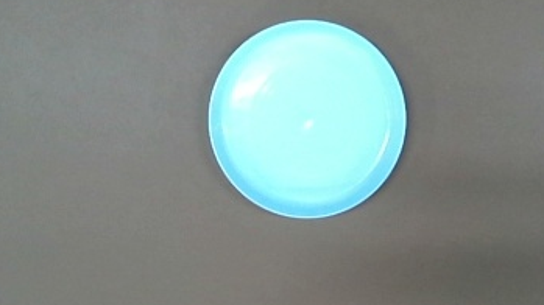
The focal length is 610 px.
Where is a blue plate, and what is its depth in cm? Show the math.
Pixel: (307, 109)
Edge pixels: (209, 119), (406, 119)
Size in the image = 406 - 209 = 197 px
Actual size ≈ 18.6 cm
Depth = focal length × actual size / size in the image = 610 × 18.6 / 197 = 57.6 cm
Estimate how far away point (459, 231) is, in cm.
60.1
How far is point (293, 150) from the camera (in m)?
0.583
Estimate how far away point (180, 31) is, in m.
0.577
